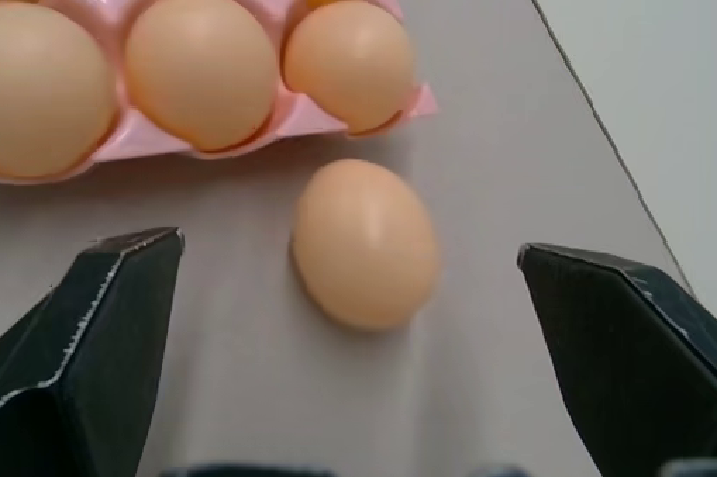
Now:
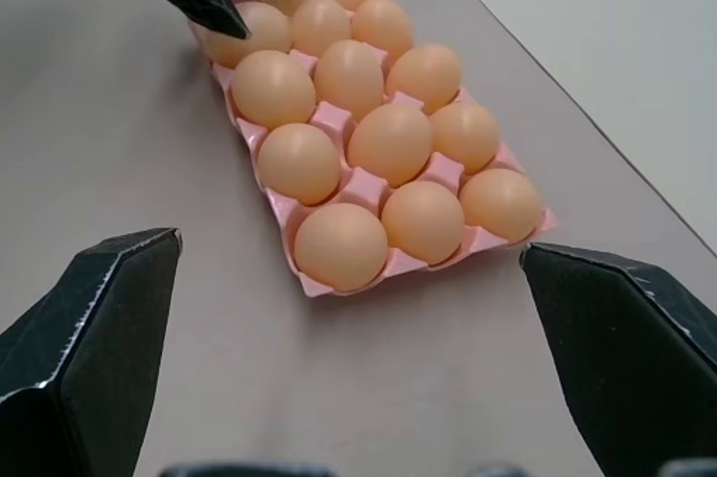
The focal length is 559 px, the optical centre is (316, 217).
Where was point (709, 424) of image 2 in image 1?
on the gripper
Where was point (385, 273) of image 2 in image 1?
[101, 154]
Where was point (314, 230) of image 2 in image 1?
out of view
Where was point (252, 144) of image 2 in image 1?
out of view
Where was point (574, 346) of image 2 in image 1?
on the gripper
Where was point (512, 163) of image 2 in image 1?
[386, 2]
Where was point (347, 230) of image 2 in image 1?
[12, 58]
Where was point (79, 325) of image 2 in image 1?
on the gripper
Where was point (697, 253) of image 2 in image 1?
[611, 183]
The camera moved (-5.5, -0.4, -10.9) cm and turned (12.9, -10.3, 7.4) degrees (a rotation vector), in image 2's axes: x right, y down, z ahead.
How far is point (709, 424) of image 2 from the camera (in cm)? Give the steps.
Same point in image 1: it moves with the camera, so can't triangulate
Estimated depth ~ 6.0 cm
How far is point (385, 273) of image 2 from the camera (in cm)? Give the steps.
Same point in image 1: (101, 154)
Lens distortion: small
With the camera's turn undone = (101, 154) rotated by (-12.9, 10.3, -7.4) degrees = (211, 301)
Parallax in x = 211 - 385 = -174 px
Pixels from centre = 211 - 316 = -105 px
Depth = (focal length * move right - pixels from centre * move ahead) / parallax = (559 * (-5.5) - (-105) * (-10.9)) / (-174) = (-3074.5 - 1144.5) / (-174) = -4219 / (-174) = 24.2 cm
